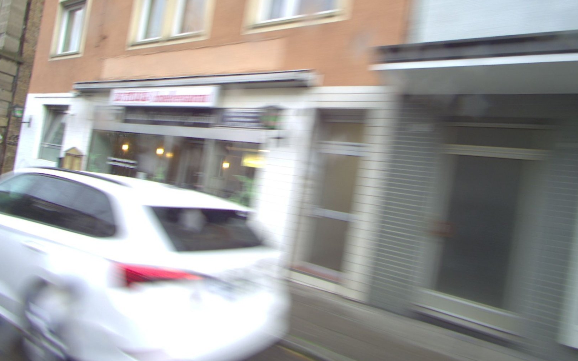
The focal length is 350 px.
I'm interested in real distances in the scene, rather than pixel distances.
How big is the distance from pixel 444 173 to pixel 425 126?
2.26 ft

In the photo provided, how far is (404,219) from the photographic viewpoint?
494 cm

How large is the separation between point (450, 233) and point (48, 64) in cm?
1259

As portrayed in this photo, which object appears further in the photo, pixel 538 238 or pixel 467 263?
pixel 467 263

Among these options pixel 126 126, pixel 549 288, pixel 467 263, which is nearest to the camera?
pixel 549 288

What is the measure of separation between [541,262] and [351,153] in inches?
112

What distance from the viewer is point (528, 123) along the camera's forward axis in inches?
182

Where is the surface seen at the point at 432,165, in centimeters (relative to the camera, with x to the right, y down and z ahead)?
(191, -19, 485)

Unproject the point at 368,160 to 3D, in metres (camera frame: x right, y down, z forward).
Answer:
(1.17, -0.29, 5.30)

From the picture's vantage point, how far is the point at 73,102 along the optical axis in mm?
9967

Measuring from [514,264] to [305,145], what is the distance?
3.25 meters

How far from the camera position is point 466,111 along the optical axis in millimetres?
4701

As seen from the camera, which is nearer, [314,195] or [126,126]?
[314,195]

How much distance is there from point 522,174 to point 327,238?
2.93m

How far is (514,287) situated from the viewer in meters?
4.46

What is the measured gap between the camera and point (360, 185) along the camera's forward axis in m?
5.54

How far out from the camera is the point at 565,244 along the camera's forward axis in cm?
407

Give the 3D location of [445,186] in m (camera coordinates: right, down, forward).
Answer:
(2.13, 0.08, 4.95)

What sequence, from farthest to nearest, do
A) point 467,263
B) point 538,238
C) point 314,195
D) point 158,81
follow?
point 158,81, point 314,195, point 467,263, point 538,238

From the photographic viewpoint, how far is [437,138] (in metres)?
4.86

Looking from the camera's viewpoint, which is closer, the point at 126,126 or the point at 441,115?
the point at 441,115

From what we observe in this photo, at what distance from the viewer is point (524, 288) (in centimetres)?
443

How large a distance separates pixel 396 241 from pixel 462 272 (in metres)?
0.91
